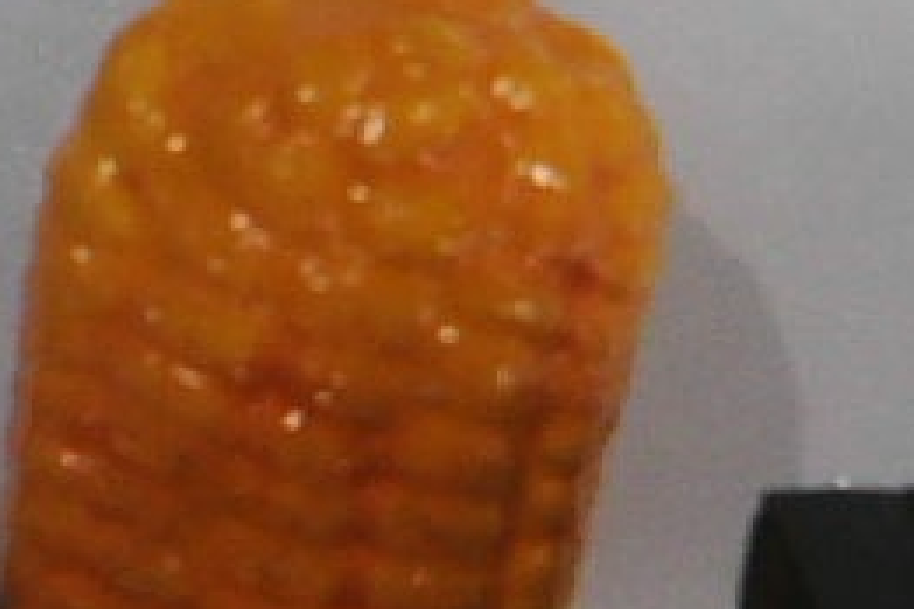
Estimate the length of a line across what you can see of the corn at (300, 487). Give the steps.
True size ~ 3.8 cm
Edge pixels: (17, 449), (582, 525)
Size in pixels = sqrt((582 - 17)**2 + (525 - 449)**2) = 570 px
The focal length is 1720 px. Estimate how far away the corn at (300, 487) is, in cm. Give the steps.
Depth = focal length * true size / size in pixels = 1720 * 3.8 / 570 = 11.5 cm
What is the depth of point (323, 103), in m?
0.109
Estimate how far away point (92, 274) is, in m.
0.111
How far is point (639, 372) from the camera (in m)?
0.153
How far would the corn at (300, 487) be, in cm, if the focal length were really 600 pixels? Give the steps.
Depth = focal length * true size / size in pixels = 600 * 3.8 / 570 = 4.0 cm
